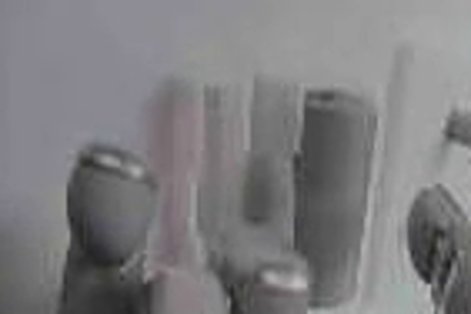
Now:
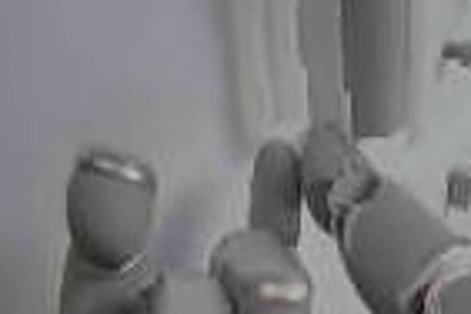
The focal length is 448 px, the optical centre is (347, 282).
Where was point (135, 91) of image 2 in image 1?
[57, 222]
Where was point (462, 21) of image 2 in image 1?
[434, 187]
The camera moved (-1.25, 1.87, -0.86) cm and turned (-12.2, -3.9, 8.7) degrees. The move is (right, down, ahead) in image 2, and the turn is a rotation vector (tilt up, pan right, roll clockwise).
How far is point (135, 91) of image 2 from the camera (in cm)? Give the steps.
In image 1: (57, 222)
Lens distortion: too large to triangulate
Estimated depth ≈ 11.1 cm
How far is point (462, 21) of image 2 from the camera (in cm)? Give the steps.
In image 1: (434, 187)
Lens distortion: too large to triangulate
Estimated depth ≈ 24.4 cm
